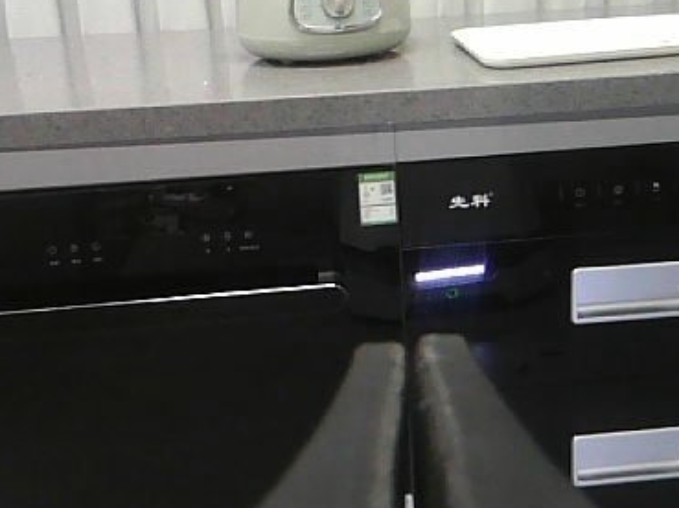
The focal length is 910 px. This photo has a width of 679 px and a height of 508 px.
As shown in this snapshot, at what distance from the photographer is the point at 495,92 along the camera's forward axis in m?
1.020

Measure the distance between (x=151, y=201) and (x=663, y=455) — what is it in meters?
0.739

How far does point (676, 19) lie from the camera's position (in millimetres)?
1317

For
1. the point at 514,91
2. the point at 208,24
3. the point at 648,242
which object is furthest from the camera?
the point at 208,24

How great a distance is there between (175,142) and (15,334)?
292 mm

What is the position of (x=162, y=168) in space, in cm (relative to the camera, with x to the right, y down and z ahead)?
(-20.1, -9.8, 105.2)

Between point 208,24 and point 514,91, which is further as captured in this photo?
point 208,24

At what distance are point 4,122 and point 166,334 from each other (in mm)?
304

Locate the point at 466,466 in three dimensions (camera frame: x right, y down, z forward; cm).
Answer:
(1.2, 2.0, 8.6)

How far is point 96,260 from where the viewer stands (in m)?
1.088

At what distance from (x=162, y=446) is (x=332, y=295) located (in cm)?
29.1

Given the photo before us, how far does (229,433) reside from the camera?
1171mm

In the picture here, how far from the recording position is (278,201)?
107.2cm

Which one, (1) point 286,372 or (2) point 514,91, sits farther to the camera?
(1) point 286,372

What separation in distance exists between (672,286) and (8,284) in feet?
2.614

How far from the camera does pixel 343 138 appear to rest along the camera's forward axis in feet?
3.429

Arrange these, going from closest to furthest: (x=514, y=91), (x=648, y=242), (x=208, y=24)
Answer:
1. (x=514, y=91)
2. (x=648, y=242)
3. (x=208, y=24)

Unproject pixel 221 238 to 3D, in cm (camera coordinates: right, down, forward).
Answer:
(-13.8, -1.9, 108.5)

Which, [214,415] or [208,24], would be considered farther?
[208,24]

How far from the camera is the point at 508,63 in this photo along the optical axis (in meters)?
1.089

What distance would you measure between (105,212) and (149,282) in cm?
9.8

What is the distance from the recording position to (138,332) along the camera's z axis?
3.651 feet

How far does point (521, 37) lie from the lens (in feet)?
4.091
